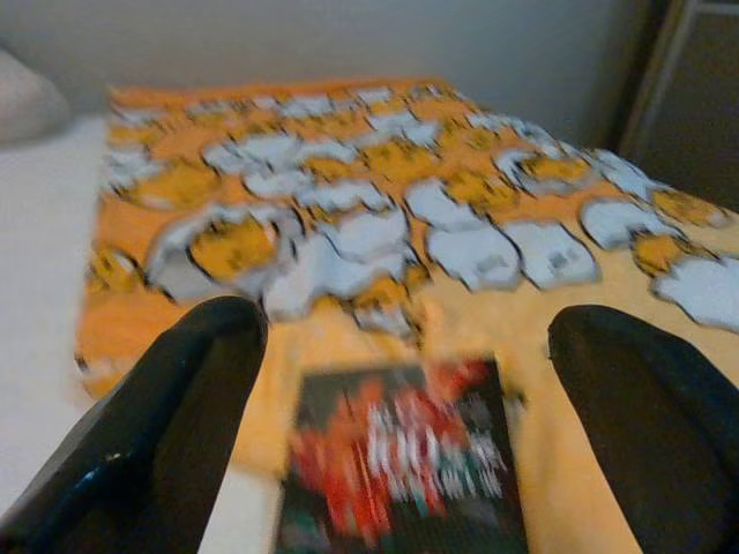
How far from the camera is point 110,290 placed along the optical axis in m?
0.47

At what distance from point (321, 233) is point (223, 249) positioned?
0.11 metres

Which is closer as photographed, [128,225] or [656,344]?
[656,344]

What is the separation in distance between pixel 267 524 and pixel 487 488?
5.31 inches

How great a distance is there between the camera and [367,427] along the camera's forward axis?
0.30 metres

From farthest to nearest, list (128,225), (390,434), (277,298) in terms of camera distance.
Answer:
(128,225) > (277,298) > (390,434)

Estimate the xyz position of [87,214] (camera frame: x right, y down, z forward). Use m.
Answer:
(-0.372, -0.084, 0.611)

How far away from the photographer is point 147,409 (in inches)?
2.42

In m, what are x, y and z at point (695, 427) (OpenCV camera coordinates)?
(0.043, 0.020, 0.063)

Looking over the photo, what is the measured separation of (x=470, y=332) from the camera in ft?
1.15

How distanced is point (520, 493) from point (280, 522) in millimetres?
137

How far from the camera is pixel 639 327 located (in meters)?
0.08

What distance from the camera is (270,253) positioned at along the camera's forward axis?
20.40 inches

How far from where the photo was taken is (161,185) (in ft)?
2.18

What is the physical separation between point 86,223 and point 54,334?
0.22 m

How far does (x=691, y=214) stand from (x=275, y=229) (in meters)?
0.54

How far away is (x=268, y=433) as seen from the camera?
319mm

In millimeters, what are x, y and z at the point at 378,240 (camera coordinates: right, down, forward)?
(7, -44, 549)

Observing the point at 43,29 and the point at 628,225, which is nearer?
the point at 628,225

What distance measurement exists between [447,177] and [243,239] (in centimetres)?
32.6

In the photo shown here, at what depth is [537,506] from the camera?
241mm

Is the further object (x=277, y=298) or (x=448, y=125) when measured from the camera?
(x=448, y=125)

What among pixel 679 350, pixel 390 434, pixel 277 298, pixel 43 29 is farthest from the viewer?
pixel 43 29
